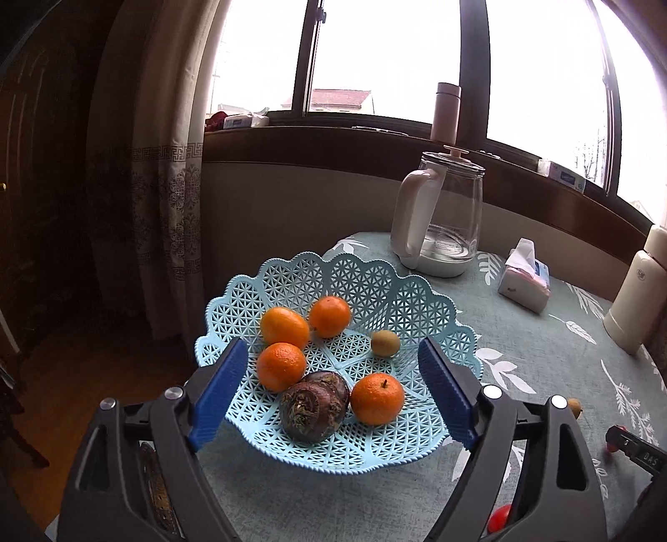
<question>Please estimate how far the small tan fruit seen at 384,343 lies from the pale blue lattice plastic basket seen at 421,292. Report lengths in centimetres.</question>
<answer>6.6 cm</answer>
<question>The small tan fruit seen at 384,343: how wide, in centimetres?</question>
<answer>2.8 cm</answer>
